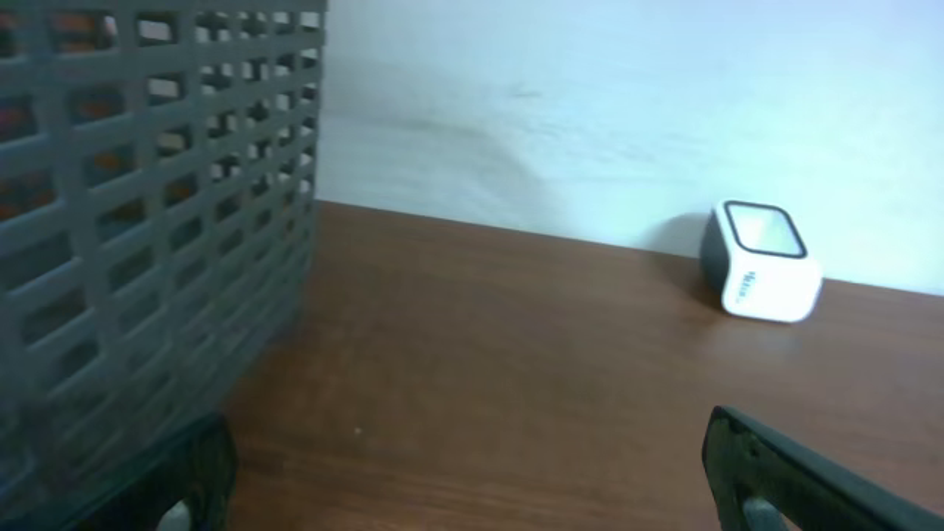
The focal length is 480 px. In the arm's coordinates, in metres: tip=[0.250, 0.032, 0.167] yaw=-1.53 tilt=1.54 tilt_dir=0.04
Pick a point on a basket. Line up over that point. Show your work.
Basket: pixel (149, 221)
Spot straight below the gripper: below the picture
Offset right in the picture ≈ -0.137 m
Offset up in the picture ≈ 0.120 m
Picture right, in the arm's axes = (cos(yaw), sin(yaw)) = (cos(-1.53), sin(-1.53)) = (0.041, -0.999)
Picture up, in the arm's axes = (-sin(yaw), cos(yaw)) = (0.999, 0.041)
Move = offset right · picture right + offset up · picture up = -0.137 · (0.041, -0.999) + 0.120 · (0.999, 0.041) = (0.114, 0.142) m
Target = tip + move = (0.250, 0.032) + (0.114, 0.142) = (0.364, 0.174) m
Distance to move = √(0.114² + 0.142²) = 0.182 m
Lined up to begin with (within 0.02 m)? 0.182 ≥ 0.02, so no
